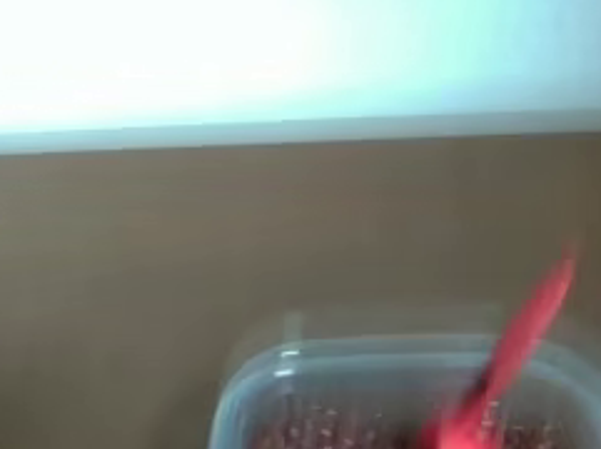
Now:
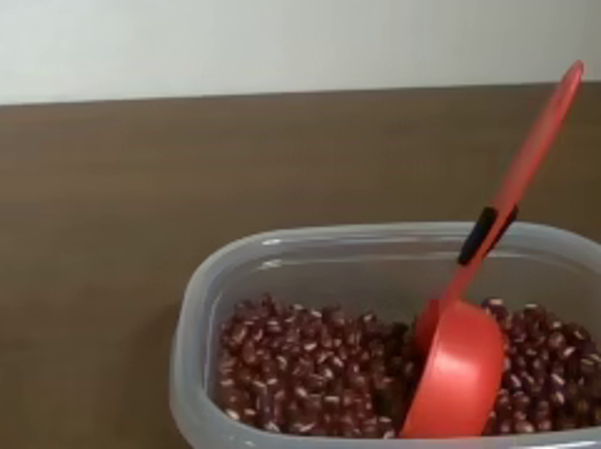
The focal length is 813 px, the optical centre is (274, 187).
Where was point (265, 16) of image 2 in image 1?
[278, 52]
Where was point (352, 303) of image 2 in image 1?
[365, 402]
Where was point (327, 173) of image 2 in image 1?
[338, 221]
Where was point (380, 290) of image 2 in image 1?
[386, 393]
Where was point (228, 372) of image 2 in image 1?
out of view
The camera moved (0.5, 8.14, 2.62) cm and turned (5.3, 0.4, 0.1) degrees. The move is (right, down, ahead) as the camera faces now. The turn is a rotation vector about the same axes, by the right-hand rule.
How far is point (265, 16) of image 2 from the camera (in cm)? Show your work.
Match in image 1: (278, 52)
Lens distortion: small
With the camera's turn undone = (278, 52) rotated by (-5.3, -0.4, -0.1) degrees = (272, 128)
Parallax in y = 128 − 16 = 112 px
Pixels from centre = 128 − 187 = -59 px
Depth = (focal length × move down − pixels from centre × move ahead) ÷ parallax = (813 × 8.14 − (-59) × 2.62) ÷ 112 = (6617.82 − (-154.58)) ÷ 112 = 6772.4 ÷ 112 = 60.5 cm
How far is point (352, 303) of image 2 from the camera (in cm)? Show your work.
Match in image 1: (365, 402)
Lens distortion: small
With the camera's turn undone = (365, 402) rotated by (-5.3, -0.4, -0.1) degrees = (362, 484)
Parallax in y = 484 − 303 = 181 px
Pixels from centre = 484 − 187 = 297 px
Depth = (focal length × move down − pixels from centre × move ahead) ÷ parallax = (813 × 8.14 − 297 × 2.62) ÷ 181 = (6617.82 − 778.14) ÷ 181 = 5839.68 ÷ 181 = 32.3 cm
